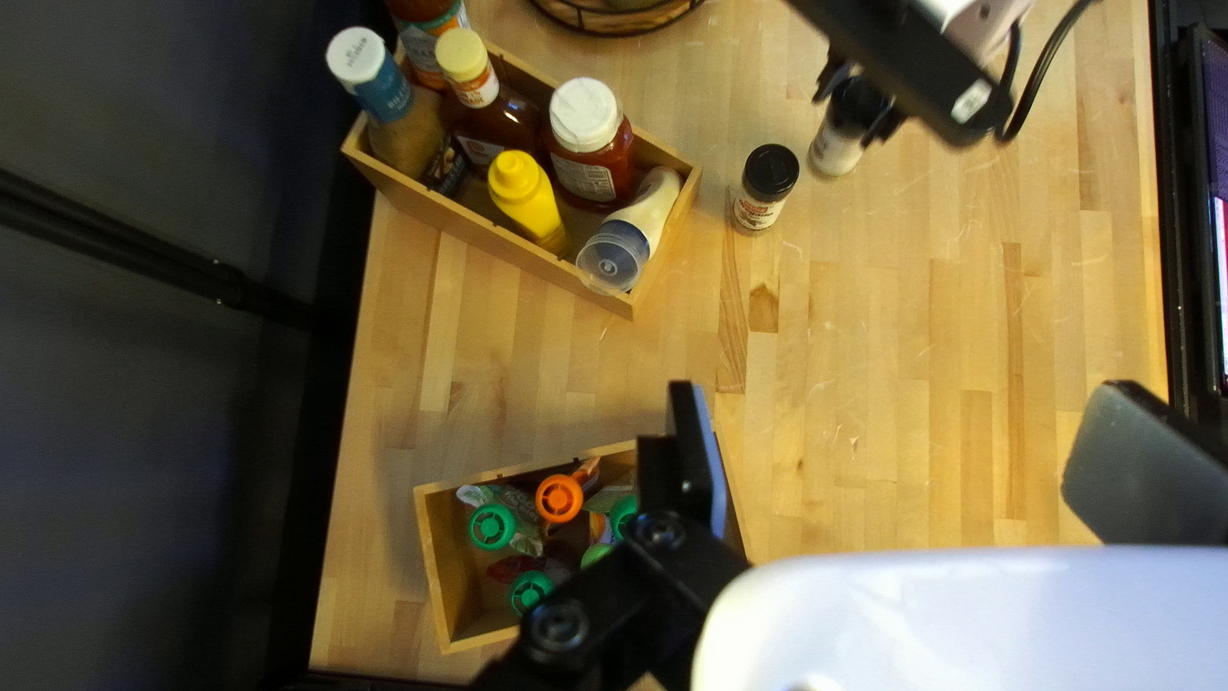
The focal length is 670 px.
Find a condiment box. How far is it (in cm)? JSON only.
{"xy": [467, 217], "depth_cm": 57.2}
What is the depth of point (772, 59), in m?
0.685
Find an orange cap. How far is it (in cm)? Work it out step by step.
Position in the image: (560, 495)
Edge pixels: (535, 498), (583, 498)
Span in pixels = 583 - 535 = 48 px
True span ≈ 3.3 cm
Depth = focal length × true span / span in pixels = 670 × 3.3 / 48 = 46.1 cm
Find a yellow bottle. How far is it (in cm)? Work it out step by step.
Position in the image: (518, 181)
Edge pixels: (513, 219), (551, 187)
Span in pixels = √((551 - 513)² + (219 - 187)²) = 50 px
True span ≈ 3.9 cm
Depth = focal length × true span / span in pixels = 670 × 3.9 / 50 = 52.3 cm
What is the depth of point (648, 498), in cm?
12.1
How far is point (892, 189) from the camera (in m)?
0.657
